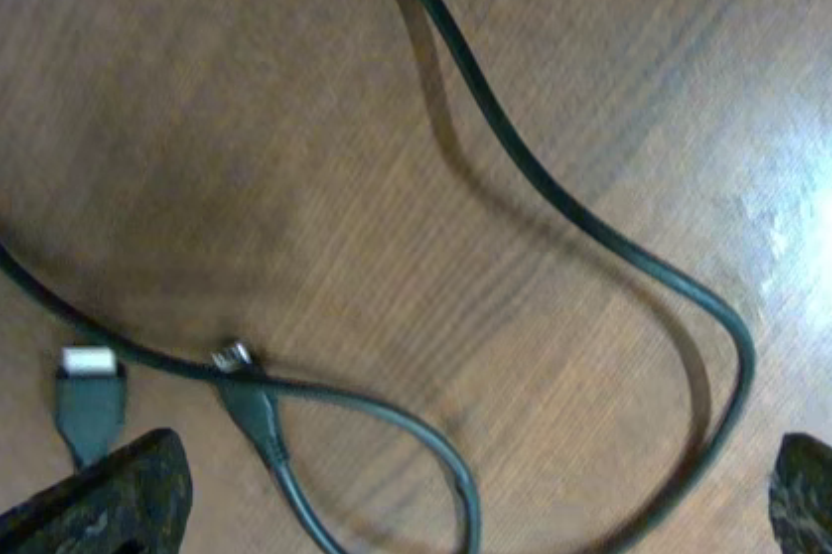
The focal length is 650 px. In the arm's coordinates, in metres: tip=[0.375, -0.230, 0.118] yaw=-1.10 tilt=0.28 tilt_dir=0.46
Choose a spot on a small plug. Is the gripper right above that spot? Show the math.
Small plug: pixel (88, 376)
Spot straight below the gripper: (483, 272)
Offset right in the picture ~ -0.134 m
Offset up in the picture ~ -0.035 m
Picture right, in the arm's axes = (cos(yaw), sin(yaw)) = (cos(-1.10), sin(-1.10)) = (0.454, -0.891)
Picture up, in the arm's axes = (-sin(yaw), cos(yaw)) = (0.891, 0.454)
Move = offset right * picture right + offset up * picture up = -0.134 * (0.454, -0.891) + (-0.035) * (0.891, 0.454) = (-0.092, 0.104) m
New position = tip + move = (0.375, -0.230) + (-0.092, 0.104) = (0.283, -0.126) m
Length of the move = sqrt((-0.092)**2 + 0.104**2) = 0.139 m
Lined up (within 0.02 m)? 0.139 >= 0.02, so no
